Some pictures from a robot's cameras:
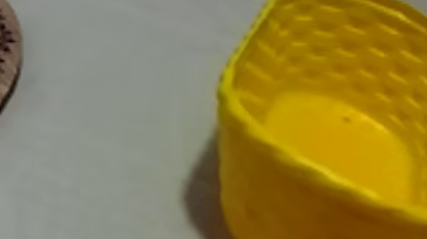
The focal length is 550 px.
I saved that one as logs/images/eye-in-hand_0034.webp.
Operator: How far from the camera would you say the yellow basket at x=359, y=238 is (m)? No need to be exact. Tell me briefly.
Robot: That's 0.26 meters.
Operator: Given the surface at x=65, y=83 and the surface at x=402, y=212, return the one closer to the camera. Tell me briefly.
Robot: The closer one is the surface at x=402, y=212.
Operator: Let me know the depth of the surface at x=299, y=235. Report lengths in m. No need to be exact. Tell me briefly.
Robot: The depth is 0.27 meters.
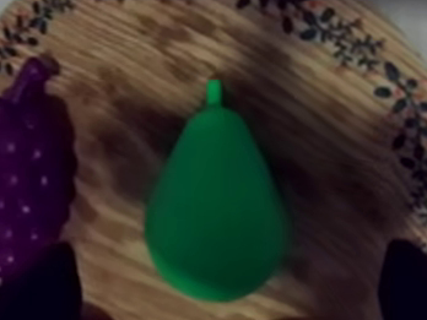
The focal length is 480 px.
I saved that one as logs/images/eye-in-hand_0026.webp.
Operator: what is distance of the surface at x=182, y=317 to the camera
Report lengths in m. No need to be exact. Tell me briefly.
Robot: Estimated at 0.25 meters.
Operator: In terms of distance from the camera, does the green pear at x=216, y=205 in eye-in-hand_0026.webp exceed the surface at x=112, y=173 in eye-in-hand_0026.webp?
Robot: no
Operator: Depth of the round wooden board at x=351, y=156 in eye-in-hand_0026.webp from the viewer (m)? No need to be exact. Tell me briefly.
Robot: 0.21 meters or so.
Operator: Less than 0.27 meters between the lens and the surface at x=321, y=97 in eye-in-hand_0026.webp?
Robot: yes
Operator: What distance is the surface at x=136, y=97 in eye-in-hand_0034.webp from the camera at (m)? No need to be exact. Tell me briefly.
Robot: It's roughly 0.41 meters from the lens.
